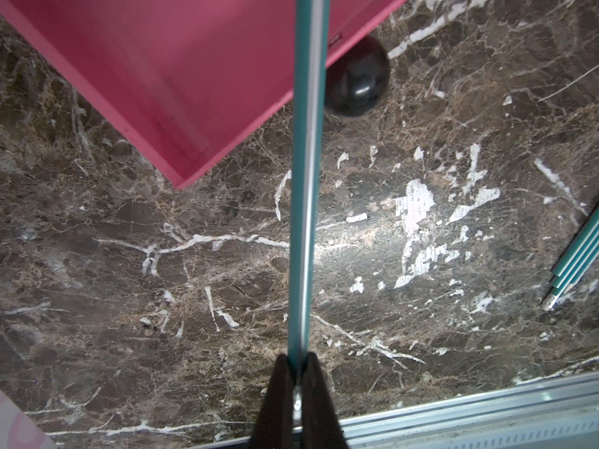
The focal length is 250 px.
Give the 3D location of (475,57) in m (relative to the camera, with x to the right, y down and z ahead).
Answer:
(0.124, -0.111, 0.179)

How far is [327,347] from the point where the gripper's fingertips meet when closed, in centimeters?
20.9

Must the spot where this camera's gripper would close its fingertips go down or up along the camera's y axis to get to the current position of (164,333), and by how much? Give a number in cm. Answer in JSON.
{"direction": "down", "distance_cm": 5.7}

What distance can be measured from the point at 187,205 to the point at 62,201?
9.9 cm

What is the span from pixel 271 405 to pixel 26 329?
1.087 feet

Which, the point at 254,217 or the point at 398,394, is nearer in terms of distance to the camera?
the point at 254,217

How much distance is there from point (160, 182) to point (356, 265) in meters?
0.18

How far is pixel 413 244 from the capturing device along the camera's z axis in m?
0.24

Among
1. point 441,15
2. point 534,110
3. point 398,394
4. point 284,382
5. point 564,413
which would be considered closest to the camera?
point 284,382

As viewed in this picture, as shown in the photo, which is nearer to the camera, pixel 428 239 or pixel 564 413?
pixel 428 239

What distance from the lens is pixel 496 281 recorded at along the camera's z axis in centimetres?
26.2

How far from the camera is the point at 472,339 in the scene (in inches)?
11.58

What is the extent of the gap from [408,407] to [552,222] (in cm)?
26.9

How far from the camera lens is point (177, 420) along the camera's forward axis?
0.32 m

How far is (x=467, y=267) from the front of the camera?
25.2 centimetres

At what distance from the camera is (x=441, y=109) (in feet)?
0.63

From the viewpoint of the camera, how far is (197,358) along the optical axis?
281 millimetres

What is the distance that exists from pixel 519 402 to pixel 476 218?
0.30 m

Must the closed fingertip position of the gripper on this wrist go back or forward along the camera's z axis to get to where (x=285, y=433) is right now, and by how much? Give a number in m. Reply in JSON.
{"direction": "back", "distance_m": 0.035}

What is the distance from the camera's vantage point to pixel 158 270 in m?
0.23

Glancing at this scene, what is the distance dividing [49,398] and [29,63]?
342 mm

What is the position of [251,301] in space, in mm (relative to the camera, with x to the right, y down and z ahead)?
(-49, 73, 254)

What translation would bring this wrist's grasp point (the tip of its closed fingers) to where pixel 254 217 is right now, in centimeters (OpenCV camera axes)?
(-3.8, -5.6, 12.2)

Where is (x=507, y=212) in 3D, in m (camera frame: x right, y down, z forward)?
(0.188, -0.010, 0.230)

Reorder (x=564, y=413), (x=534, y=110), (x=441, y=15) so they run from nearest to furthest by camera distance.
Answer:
(x=441, y=15)
(x=534, y=110)
(x=564, y=413)

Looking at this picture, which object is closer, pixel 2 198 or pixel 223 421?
pixel 2 198

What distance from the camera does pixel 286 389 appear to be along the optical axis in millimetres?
73
